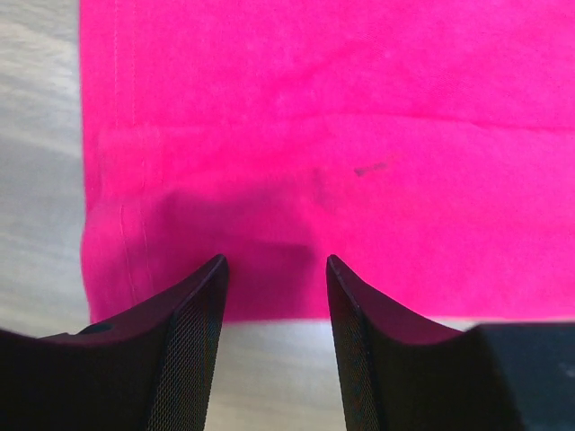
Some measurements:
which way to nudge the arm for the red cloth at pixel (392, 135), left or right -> Right.
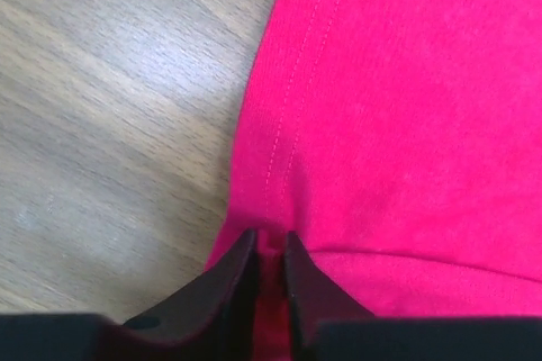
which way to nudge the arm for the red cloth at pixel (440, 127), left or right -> Right.
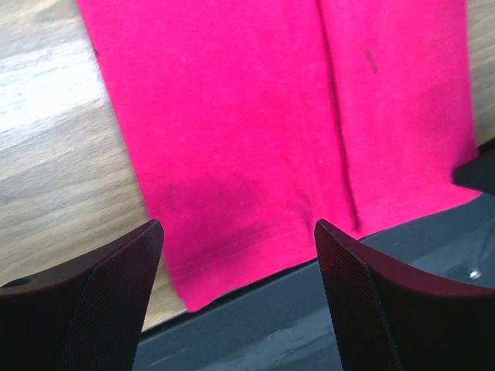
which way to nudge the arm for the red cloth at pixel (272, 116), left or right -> Right.
